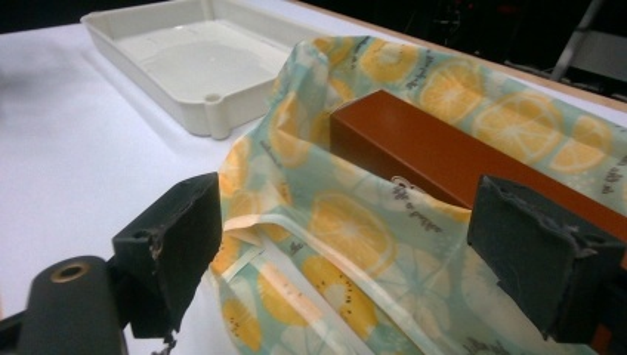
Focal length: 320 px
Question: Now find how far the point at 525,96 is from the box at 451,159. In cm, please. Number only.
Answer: 6.9

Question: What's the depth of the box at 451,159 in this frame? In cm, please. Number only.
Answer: 17.4

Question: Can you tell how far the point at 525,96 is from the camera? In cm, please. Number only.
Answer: 19.4

